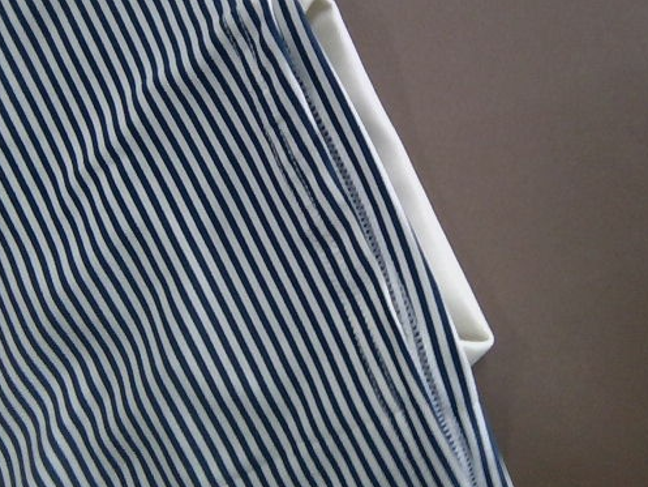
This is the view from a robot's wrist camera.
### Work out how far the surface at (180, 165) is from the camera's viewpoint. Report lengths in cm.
I'd estimate 25.5 cm.

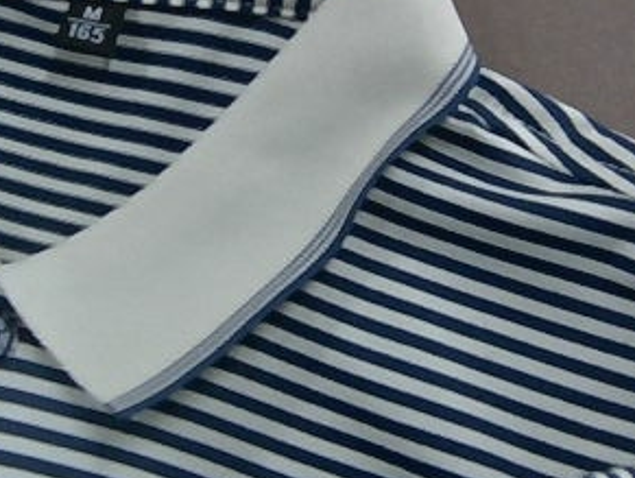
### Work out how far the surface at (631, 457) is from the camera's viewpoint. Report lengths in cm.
I'd estimate 21.7 cm.

